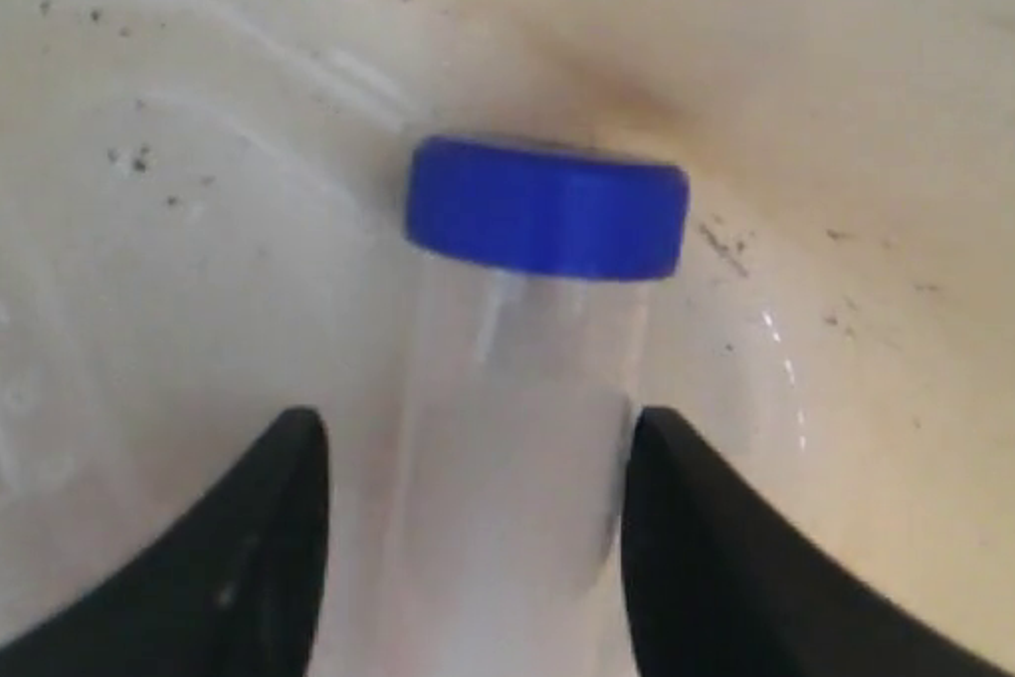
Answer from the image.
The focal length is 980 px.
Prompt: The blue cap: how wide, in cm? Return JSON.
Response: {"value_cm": 1.4}

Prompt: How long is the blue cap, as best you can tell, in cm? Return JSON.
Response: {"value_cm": 3.3}

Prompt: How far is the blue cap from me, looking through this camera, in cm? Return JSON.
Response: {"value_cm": 10.7}

